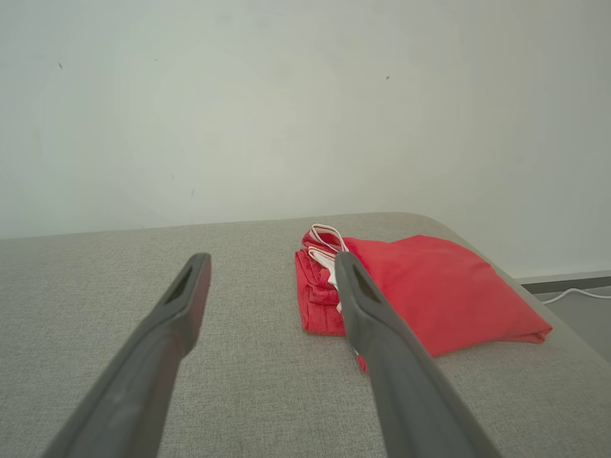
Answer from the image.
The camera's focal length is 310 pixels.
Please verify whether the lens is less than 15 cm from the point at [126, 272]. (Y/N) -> N
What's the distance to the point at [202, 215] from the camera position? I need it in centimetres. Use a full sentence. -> Seen from the camera, the point at [202, 215] lies at a depth of 61 cm.
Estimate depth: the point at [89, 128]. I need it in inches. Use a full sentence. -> The distance between the lens and the point at [89, 128] is 20 in.
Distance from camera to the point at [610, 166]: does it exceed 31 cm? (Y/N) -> Y
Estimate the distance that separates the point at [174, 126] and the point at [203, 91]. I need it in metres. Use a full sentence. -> distance from the point at [174, 126] to the point at [203, 91] is roughly 0.08 m
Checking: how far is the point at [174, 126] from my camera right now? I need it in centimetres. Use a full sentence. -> From where the picture was taken, the point at [174, 126] is about 53 cm away.
